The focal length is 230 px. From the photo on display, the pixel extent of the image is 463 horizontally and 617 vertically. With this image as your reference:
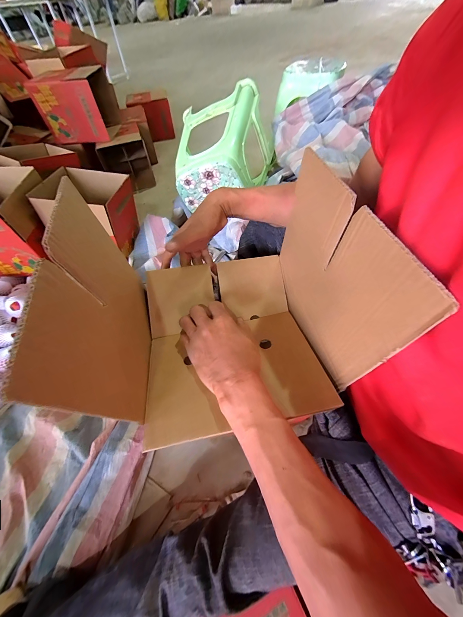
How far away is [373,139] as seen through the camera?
0.272 metres

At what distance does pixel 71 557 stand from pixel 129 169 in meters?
1.900

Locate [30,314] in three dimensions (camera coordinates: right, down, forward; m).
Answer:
(-0.139, 0.004, 0.154)

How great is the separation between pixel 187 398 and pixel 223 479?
43.9 centimetres

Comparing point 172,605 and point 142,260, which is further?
point 142,260

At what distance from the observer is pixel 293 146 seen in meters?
1.103

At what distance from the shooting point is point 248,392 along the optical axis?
0.256 metres

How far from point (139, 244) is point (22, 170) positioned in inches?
18.09

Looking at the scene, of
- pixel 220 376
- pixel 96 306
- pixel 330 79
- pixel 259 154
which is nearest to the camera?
pixel 96 306

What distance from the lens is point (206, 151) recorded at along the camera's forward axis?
880 millimetres

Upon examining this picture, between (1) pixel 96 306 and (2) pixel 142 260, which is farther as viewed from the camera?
(2) pixel 142 260

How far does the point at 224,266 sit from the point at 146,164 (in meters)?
1.758

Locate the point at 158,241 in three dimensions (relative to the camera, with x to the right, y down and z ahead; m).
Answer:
(-0.333, -0.303, 1.025)

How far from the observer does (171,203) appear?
142.3 centimetres

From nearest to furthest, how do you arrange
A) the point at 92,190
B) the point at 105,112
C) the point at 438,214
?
1. the point at 438,214
2. the point at 92,190
3. the point at 105,112

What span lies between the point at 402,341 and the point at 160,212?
1.458m

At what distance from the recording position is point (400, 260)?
0.175 m

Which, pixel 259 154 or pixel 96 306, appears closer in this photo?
pixel 96 306

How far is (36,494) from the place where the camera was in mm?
553

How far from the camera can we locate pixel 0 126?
1.114 meters

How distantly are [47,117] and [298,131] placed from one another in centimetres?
132.7

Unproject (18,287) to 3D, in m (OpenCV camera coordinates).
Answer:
(-0.809, -0.081, 0.841)

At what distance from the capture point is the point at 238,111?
97.4 centimetres
